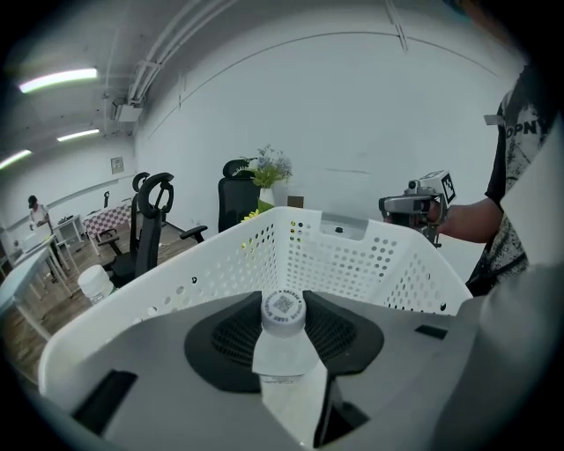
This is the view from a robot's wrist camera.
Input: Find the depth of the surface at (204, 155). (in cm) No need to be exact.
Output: 132
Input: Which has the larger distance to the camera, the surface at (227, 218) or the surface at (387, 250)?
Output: surface at (227, 218)
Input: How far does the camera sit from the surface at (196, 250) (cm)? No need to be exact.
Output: 12
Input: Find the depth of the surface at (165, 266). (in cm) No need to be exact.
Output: 10
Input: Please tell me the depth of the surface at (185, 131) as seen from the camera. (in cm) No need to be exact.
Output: 134
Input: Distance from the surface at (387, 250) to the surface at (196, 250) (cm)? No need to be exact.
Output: 27
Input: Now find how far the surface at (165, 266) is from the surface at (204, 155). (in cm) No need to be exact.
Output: 170
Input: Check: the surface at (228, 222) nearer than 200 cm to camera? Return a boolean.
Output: true
